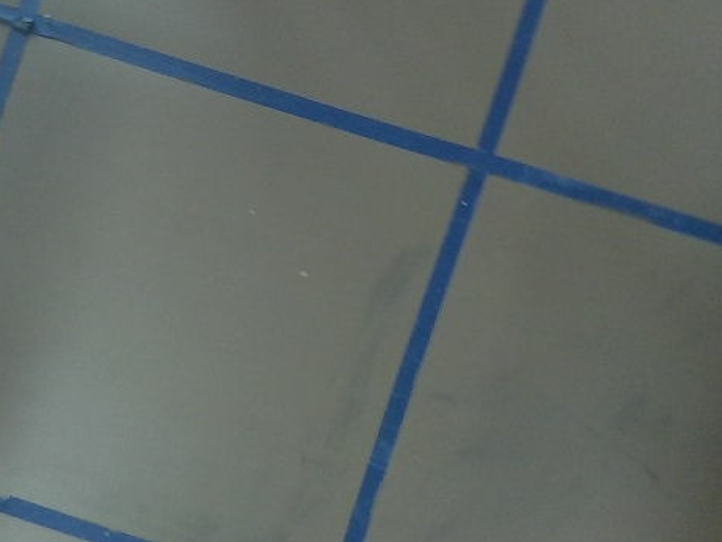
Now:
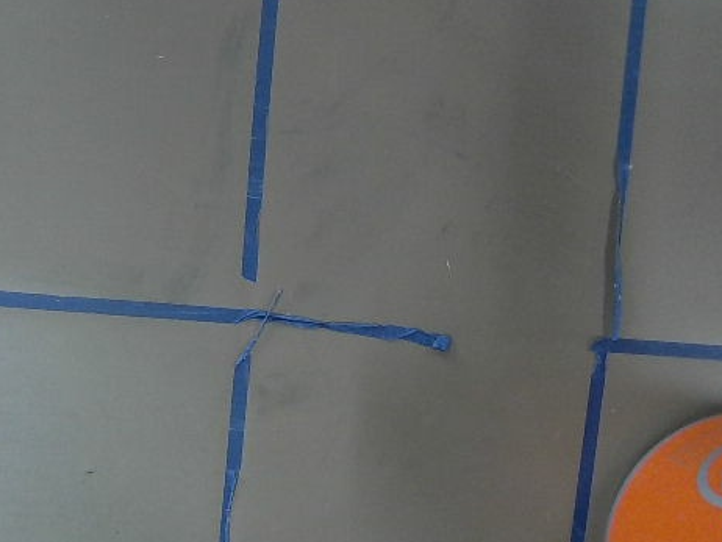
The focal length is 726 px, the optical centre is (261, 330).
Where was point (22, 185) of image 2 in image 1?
[100, 385]
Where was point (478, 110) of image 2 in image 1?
[686, 422]
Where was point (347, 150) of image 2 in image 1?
[507, 435]
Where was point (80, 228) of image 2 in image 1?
[156, 453]
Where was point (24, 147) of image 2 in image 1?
[113, 341]
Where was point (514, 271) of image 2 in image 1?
out of view
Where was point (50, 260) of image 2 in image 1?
[111, 482]
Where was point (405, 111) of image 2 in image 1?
[592, 403]
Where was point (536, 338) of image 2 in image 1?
out of view
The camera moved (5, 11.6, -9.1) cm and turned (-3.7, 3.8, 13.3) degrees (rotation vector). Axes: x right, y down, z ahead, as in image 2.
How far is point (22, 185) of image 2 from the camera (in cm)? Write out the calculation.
Match in image 1: (100, 385)
Lens distortion: small
Without the rotation = (100, 385) rotated by (3.7, -3.8, -13.3) degrees = (62, 380)
Shift in y = 380 − 185 = 195 px
Pixels from centre = 380 − 330 = 50 px
Depth = (focal length × move down − pixels from centre × move ahead) ÷ shift = (726 × 11.6 − 50 × (-9.1)) ÷ 195 = (8421.6 − (-455)) ÷ 195 = 8876.6 ÷ 195 = 45.5 cm
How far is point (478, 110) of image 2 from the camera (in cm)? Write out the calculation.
Match in image 1: (686, 422)
Lens distortion: small
Without the rotation = (686, 422) rotated by (3.7, -3.8, -13.3) degrees = (627, 282)
Shift in y = 282 − 110 = 172 px
Pixels from centre = 282 − 330 = -48 px
Depth = (focal length × move down − pixels from centre × move ahead) ÷ shift = (726 × 11.6 − (-48) × (-9.1)) ÷ 172 = (8421.6 − 436.8) ÷ 172 = 7984.8 ÷ 172 = 46.4 cm
